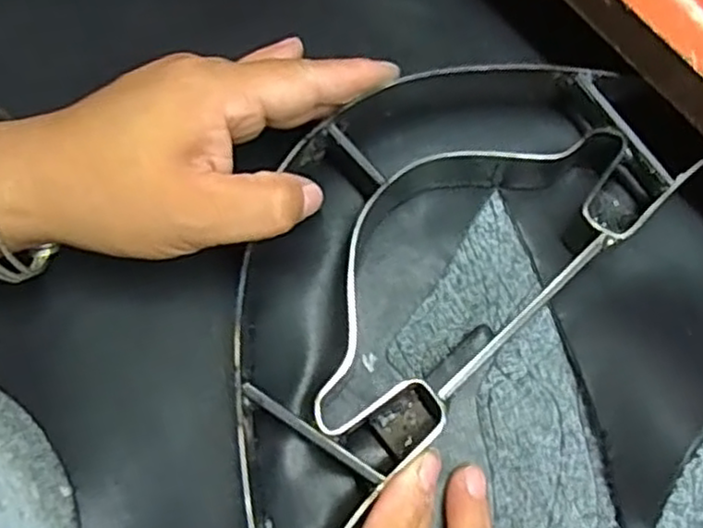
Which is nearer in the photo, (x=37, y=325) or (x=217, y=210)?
(x=217, y=210)

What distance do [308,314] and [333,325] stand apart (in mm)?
11

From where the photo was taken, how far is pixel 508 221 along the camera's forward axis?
310 mm

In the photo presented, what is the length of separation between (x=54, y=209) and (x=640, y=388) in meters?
0.23

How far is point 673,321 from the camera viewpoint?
28.0 centimetres

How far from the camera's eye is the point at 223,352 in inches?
11.59

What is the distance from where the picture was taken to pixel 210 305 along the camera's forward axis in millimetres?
300

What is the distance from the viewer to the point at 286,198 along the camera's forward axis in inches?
10.46

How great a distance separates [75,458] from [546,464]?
185 mm

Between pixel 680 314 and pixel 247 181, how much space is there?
7.10 inches

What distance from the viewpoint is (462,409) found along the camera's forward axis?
0.28 metres

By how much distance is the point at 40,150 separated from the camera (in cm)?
25.5

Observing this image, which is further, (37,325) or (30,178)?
(37,325)

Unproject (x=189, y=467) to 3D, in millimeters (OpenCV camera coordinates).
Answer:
(-63, 80, 279)

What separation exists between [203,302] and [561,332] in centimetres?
15.0

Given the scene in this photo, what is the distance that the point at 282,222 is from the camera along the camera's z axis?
0.877 feet

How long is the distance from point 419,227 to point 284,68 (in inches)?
3.52

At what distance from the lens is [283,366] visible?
0.28 metres

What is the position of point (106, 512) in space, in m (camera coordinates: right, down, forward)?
(-0.093, 0.095, 0.273)

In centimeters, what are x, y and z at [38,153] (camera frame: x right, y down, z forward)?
(-10.8, -3.8, 25.5)
